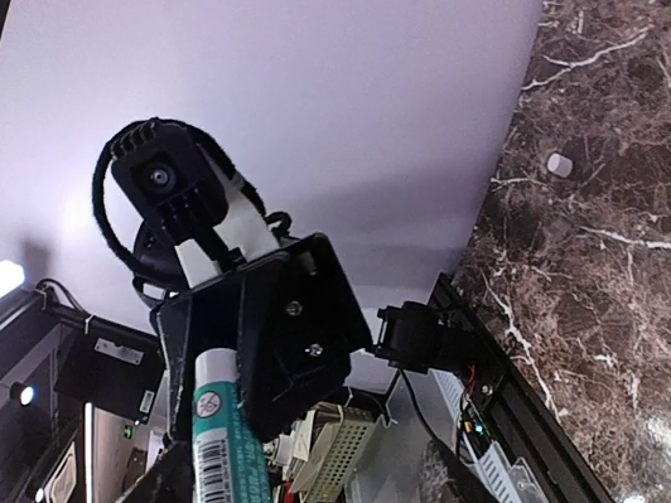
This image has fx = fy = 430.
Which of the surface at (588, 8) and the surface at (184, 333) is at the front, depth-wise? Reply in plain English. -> Between the surface at (588, 8) and the surface at (184, 333), the one closer to the camera is the surface at (184, 333).
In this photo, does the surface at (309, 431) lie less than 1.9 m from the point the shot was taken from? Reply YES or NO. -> YES
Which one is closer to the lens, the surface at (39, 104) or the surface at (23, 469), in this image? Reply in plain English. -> Comparing the surface at (39, 104) with the surface at (23, 469), the nearer to the camera is the surface at (39, 104).
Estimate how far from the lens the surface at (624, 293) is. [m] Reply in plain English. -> The surface at (624, 293) lies at roughly 0.342 m from the camera.
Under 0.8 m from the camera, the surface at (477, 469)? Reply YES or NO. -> YES
